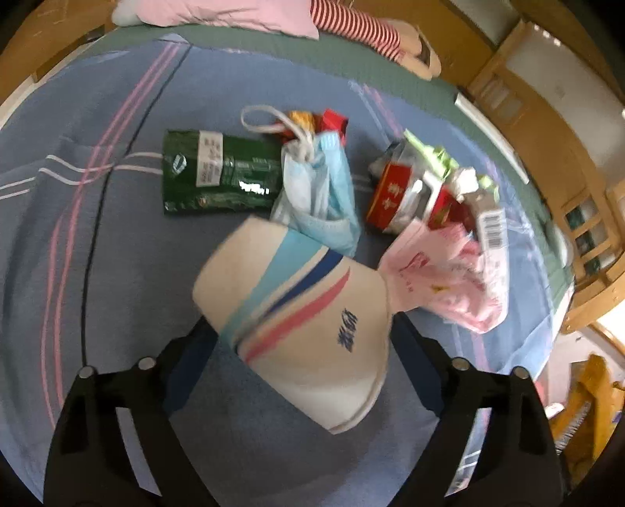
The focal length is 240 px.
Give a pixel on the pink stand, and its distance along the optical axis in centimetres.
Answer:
I'd need a view that shows the pink stand, and this one doesn't.
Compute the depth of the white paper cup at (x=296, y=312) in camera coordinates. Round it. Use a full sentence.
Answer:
The white paper cup at (x=296, y=312) appears at a camera distance of 9 cm.
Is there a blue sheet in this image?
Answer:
Yes.
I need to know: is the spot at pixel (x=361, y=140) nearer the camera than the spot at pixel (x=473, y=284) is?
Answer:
No.
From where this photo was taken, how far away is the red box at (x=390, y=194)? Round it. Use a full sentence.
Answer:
The red box at (x=390, y=194) lies at roughly 17 cm from the camera.
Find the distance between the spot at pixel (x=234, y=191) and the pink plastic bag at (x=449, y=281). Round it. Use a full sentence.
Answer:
The distance of the spot at pixel (x=234, y=191) from the pink plastic bag at (x=449, y=281) is about 17 cm.
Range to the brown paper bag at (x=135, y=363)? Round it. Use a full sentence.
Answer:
I can't answer that: there isn't a brown paper bag in the photo.
